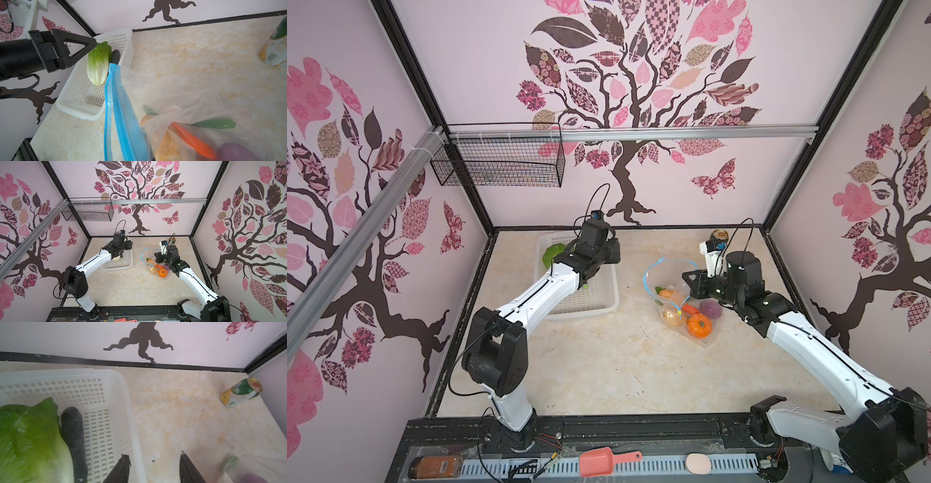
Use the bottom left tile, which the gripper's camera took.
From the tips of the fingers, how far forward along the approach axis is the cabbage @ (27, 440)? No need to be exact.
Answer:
2in.
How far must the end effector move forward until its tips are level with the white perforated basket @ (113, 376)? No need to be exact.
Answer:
7in.
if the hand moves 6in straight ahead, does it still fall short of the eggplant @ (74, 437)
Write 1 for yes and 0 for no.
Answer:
0
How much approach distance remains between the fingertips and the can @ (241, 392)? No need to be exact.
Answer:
11in.
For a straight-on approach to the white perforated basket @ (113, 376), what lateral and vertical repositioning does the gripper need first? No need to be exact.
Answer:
Left: 3in, up: 1in.
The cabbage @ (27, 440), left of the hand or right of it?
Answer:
Left.
